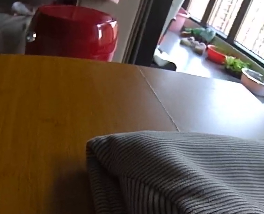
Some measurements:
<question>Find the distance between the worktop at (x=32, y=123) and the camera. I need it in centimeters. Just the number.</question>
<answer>30.2</answer>
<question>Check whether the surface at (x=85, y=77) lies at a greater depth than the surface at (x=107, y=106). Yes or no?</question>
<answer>yes</answer>
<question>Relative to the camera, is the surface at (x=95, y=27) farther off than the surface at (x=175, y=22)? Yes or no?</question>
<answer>no</answer>
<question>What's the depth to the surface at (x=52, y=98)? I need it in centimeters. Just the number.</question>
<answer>36.0</answer>
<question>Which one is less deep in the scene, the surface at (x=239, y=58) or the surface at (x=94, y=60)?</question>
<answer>surface at (x=94, y=60)</answer>
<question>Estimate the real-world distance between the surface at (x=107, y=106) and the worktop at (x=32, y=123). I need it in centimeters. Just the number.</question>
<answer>11.0</answer>
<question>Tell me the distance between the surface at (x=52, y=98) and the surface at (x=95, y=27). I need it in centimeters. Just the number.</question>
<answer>38.5</answer>
